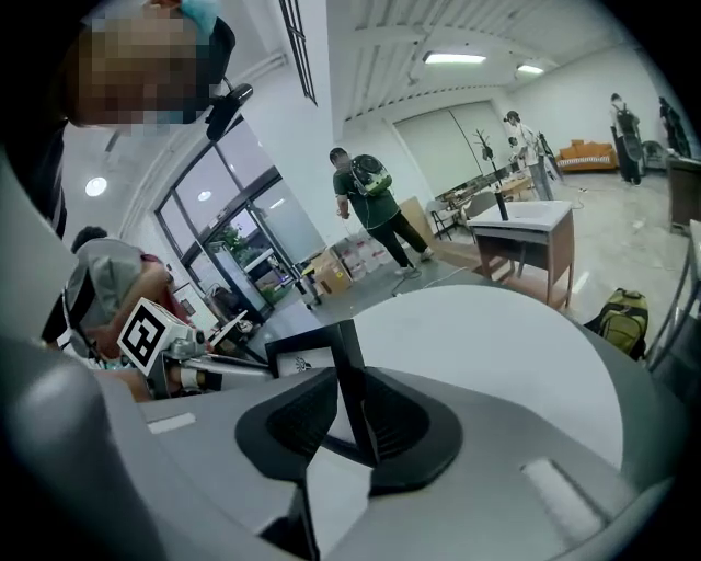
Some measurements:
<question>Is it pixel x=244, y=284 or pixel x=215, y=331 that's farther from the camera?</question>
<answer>pixel x=244, y=284</answer>
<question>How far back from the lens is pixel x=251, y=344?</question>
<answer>10.7 feet</answer>
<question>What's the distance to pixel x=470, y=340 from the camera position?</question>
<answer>0.6 feet</answer>
